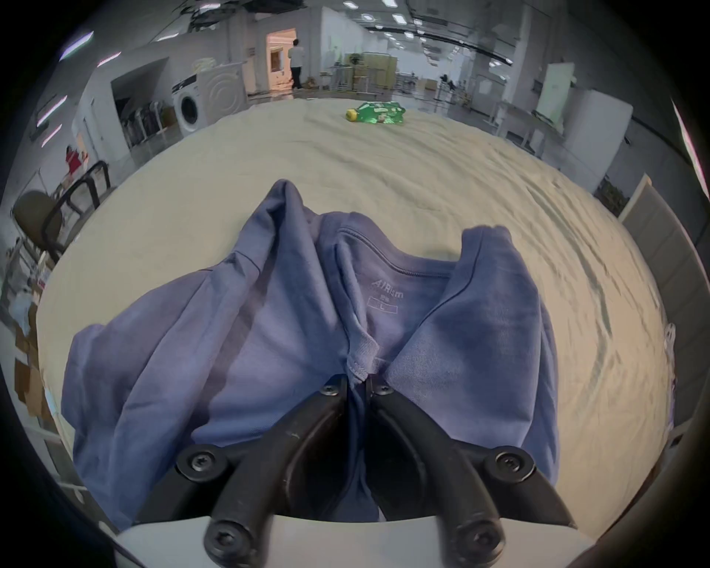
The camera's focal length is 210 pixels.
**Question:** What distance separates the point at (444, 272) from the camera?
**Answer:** 13.8 centimetres.

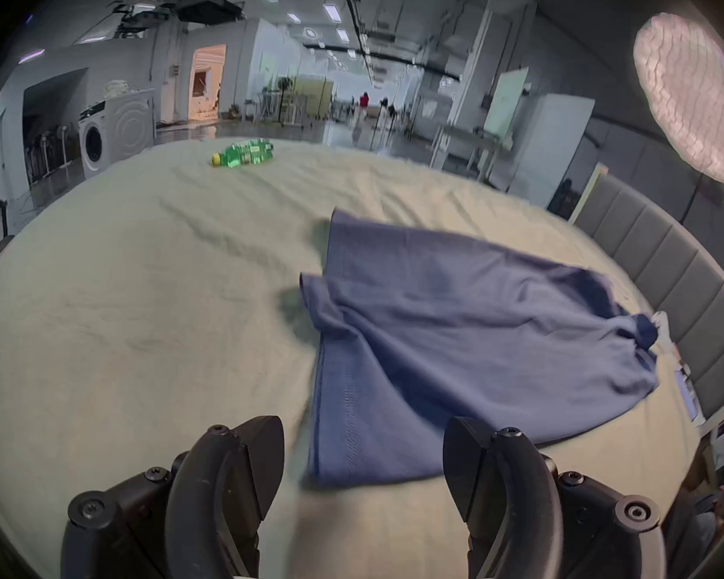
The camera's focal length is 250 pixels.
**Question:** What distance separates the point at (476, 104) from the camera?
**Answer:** 419.8 centimetres.

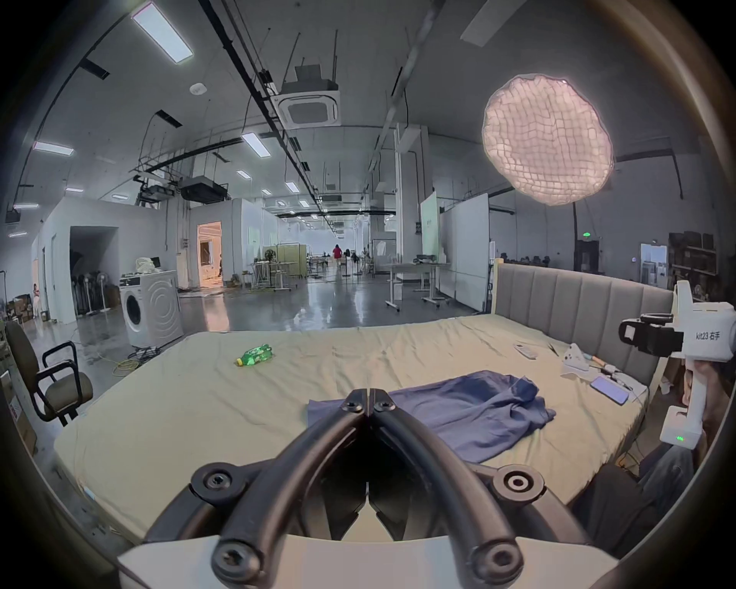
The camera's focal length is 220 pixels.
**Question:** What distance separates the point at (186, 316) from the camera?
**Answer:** 321.4 centimetres.

